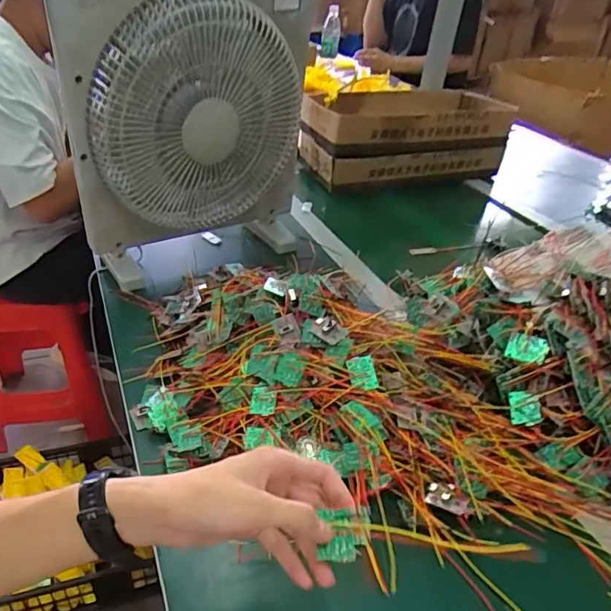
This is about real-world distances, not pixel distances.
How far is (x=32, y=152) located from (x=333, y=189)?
639 mm

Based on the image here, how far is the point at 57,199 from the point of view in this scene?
3.583 ft

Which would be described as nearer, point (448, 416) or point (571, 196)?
point (448, 416)

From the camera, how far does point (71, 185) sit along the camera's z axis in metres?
1.08

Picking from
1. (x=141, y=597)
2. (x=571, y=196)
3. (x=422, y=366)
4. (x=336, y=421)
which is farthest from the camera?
(x=571, y=196)

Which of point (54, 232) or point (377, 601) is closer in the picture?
point (377, 601)

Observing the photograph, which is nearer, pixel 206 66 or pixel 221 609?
pixel 221 609

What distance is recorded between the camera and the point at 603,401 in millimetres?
557

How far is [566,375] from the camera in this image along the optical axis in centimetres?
58.1

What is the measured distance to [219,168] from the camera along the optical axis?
2.785 ft

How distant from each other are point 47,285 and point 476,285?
1.07m

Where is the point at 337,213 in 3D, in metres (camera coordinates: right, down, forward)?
(0.061, -0.201, 1.292)

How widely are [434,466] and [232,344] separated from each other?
26.0cm

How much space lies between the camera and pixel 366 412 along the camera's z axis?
0.54m

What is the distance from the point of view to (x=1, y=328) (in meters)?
1.32

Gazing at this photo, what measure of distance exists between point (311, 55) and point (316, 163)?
150.7 centimetres

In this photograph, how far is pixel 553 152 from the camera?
1.77 metres

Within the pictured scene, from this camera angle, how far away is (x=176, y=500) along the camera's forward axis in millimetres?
338

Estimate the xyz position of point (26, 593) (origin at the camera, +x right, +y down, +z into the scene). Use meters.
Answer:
(-0.575, 0.595, 0.961)

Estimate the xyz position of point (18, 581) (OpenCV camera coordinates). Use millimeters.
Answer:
(-216, 208, 351)

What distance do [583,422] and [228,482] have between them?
0.39 metres

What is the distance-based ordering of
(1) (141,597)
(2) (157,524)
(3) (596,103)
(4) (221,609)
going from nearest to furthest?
1. (2) (157,524)
2. (4) (221,609)
3. (1) (141,597)
4. (3) (596,103)

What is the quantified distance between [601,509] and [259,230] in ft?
2.25
